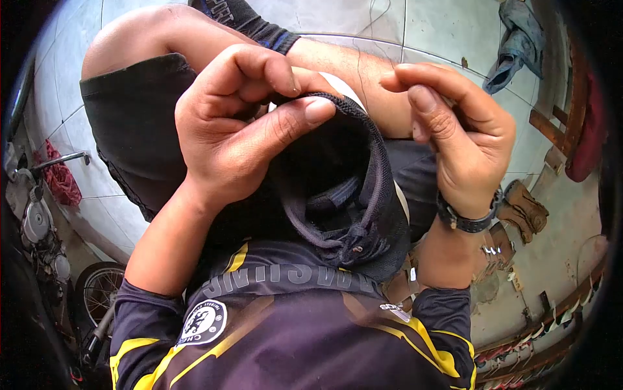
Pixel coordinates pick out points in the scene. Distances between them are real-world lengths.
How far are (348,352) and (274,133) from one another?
0.595 feet

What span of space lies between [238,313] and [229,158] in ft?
0.424

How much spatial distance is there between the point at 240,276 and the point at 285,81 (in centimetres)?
19.9

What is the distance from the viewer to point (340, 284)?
21.8 cm

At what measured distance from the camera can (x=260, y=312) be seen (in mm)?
142

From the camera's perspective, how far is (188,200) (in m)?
0.144

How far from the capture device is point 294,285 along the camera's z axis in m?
0.204

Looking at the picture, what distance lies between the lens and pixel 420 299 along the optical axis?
0.254 metres

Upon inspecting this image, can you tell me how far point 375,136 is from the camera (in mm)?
133

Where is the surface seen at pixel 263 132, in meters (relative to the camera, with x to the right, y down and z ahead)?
(-0.027, -0.033, 0.111)

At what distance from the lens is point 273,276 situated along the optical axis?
0.201 metres

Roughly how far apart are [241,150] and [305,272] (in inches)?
6.30

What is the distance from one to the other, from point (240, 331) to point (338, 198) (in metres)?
0.143

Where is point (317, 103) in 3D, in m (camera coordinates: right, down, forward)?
(0.004, -0.049, 0.108)

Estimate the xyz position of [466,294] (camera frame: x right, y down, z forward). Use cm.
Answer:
(24.4, 16.4, 20.9)

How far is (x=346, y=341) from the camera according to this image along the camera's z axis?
0.138m

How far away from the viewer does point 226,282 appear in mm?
200
